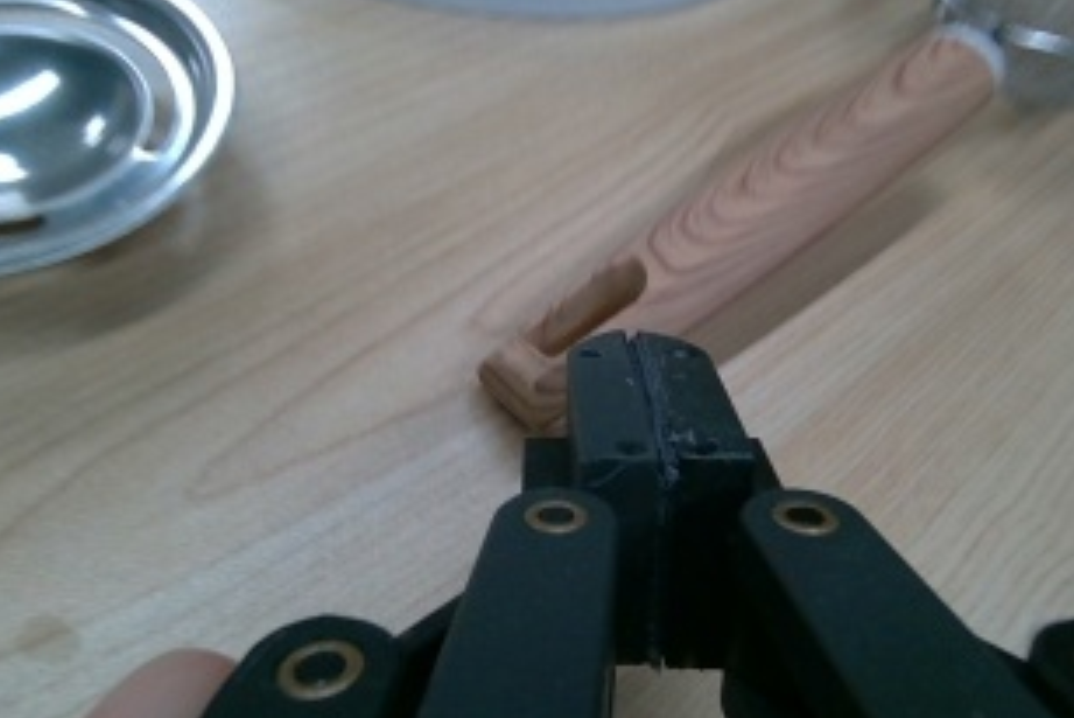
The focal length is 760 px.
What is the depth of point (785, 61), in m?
0.18
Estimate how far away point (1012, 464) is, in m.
0.14
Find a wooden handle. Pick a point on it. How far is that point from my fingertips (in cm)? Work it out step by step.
Where the fingertips would meet: at (624, 398), depth ≈ 11.2 cm
Wooden handle: at (781, 197), depth ≈ 13.0 cm
Ahead = object depth − fingertip depth = 13.0 − 11.2 = 1.8 cm
Right of the fingertips ≈ 2.9 cm
Down from the fingertips ≈ -3.4 cm
Total distance = √(ahead² + right² + down²) = √(1.8² + 2.9² + (-3.4)²) = 4.8 cm
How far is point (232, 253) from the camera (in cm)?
12.7
